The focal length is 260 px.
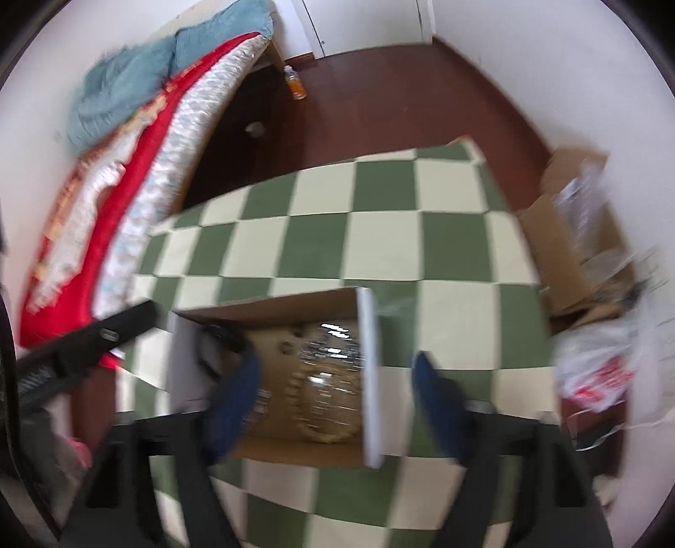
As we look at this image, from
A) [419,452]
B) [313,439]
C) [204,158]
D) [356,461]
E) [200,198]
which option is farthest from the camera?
[204,158]

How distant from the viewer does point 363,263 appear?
25.7cm

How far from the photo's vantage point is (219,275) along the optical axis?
30.3 cm

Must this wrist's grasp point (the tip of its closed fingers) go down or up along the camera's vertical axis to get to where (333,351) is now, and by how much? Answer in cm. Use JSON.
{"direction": "down", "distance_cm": 2.2}

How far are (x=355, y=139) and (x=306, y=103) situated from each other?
0.506 metres

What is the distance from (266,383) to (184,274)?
20.3 centimetres

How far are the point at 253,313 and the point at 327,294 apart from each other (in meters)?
0.074

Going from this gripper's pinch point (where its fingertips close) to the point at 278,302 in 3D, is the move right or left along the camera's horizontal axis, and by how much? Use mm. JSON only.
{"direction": "left", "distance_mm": 45}

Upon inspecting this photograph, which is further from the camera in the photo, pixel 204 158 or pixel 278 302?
pixel 204 158

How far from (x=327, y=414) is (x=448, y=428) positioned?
15.9 cm

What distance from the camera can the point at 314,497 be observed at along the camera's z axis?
0.612ft

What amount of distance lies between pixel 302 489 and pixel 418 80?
166.8 cm

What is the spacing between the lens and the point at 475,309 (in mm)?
212

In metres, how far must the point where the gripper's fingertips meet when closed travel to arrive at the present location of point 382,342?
0.106

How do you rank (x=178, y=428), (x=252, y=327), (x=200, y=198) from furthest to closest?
(x=200, y=198) > (x=252, y=327) > (x=178, y=428)

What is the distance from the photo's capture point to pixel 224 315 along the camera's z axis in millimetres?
218

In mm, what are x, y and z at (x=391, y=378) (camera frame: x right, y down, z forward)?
(48, 80, 213)

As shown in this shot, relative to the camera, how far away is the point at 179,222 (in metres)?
0.369

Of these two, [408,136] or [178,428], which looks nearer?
[178,428]

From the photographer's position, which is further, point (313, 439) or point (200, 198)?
point (200, 198)

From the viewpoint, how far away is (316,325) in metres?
0.243

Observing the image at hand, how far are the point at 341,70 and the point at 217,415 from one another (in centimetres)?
189.2

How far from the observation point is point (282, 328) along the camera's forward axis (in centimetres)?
25.1

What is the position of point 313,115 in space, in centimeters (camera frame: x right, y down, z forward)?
(-11.1, -85.9, 110.4)

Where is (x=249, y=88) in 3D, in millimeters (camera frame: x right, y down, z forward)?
(-678, -1553, 1517)

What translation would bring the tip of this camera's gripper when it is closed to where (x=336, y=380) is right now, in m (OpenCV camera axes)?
(0.000, 0.047, 0.093)

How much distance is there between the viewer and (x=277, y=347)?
24.8 centimetres
